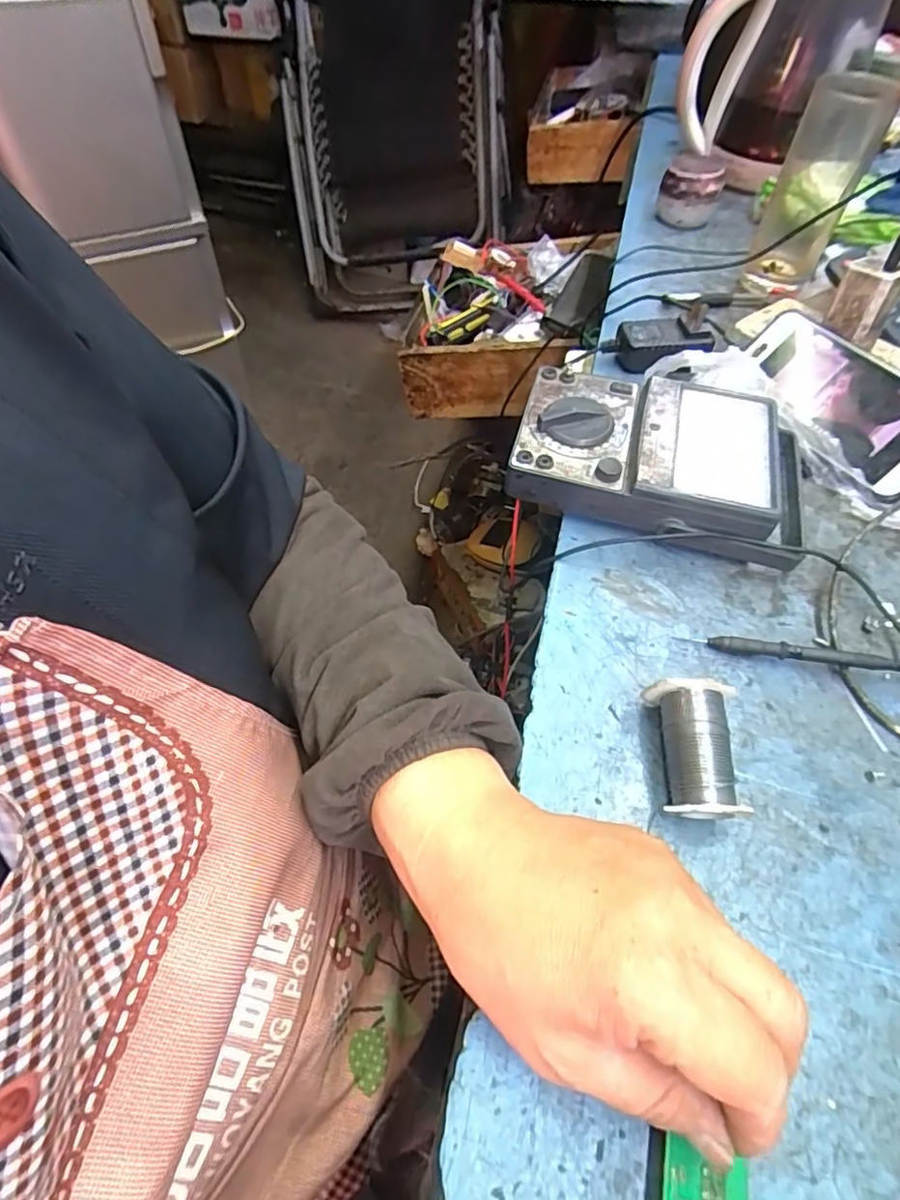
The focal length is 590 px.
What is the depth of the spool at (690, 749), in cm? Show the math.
Edges: (684, 679), (708, 820)
True span ≈ 7.0 cm
Apparent span = √((708 - 684)² + (820 - 679)²) = 143 px
Depth = focal length × true span / apparent span = 590 × 7.0 / 143 = 28.9 cm
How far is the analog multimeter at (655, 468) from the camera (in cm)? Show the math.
Edges: (518, 424), (800, 494)
True span ≈ 19.5 cm
Apparent span = √((800 - 518)² + (494 - 424)²) = 291 px
Depth = focal length × true span / apparent span = 590 × 19.5 / 291 = 39.5 cm
